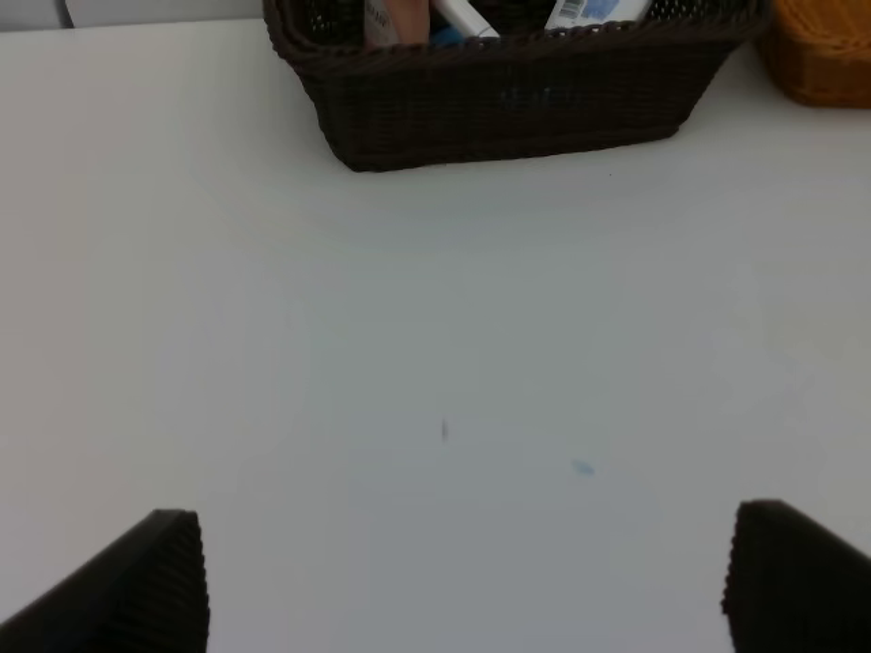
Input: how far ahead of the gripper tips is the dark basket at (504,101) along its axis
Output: Measured along the approach axis, the fingertips are short of the dark basket at (504,101) by 37.6cm.
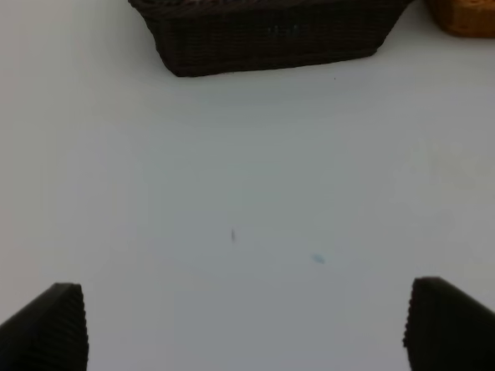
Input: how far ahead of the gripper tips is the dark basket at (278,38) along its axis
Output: Measured along the approach axis, the fingertips are short of the dark basket at (278,38) by 38.4cm.
